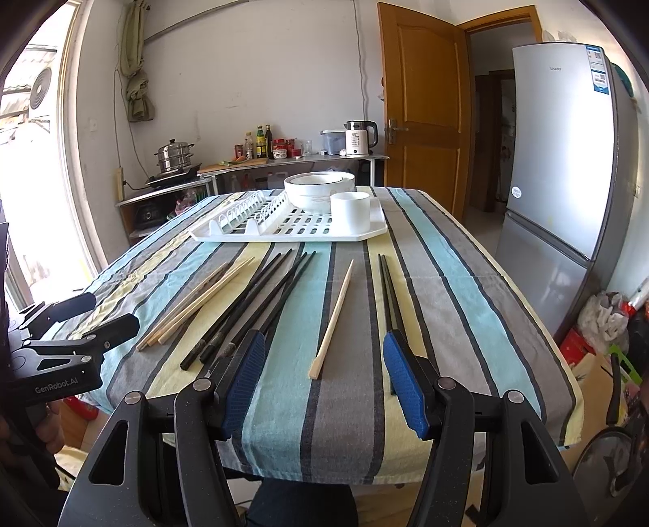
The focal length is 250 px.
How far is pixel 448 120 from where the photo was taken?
56.66 inches

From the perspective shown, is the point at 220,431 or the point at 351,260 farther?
the point at 351,260

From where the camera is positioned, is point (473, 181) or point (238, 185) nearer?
point (238, 185)

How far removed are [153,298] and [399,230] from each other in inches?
17.10

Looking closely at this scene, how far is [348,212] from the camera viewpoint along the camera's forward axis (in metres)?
0.398

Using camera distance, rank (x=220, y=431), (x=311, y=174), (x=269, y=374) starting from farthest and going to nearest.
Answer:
1. (x=311, y=174)
2. (x=269, y=374)
3. (x=220, y=431)

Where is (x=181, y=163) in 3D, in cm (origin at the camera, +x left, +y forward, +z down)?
(95.4, 138.0, -73.4)

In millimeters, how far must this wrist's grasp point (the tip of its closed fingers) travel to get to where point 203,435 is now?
85

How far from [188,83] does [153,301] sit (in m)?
1.978

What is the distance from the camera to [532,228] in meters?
0.713

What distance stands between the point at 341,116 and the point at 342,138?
286mm

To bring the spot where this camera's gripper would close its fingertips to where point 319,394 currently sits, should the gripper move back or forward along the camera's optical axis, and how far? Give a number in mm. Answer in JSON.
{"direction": "forward", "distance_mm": 53}

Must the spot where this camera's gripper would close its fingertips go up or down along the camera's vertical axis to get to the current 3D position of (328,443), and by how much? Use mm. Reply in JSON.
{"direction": "down", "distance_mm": 83}

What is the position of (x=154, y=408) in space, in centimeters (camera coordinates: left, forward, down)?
(5.8, 6.2, 4.6)

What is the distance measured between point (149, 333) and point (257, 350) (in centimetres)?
21.1

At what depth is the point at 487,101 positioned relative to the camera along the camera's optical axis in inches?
80.83

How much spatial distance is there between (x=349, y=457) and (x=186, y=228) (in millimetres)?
588

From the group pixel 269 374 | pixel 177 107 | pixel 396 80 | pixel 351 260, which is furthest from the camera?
pixel 177 107

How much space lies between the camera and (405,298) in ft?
0.930

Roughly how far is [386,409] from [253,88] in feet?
6.703

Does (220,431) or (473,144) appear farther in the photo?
(473,144)

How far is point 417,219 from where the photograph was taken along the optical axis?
1.670 feet

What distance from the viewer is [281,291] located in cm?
30.4

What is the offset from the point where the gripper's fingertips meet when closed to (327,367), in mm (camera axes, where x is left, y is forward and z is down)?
(-3, 77, 46)

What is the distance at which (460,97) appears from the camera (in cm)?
134.2

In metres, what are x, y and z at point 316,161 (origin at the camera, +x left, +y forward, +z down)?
(0.035, 1.417, -0.677)

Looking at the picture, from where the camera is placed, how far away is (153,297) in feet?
0.982
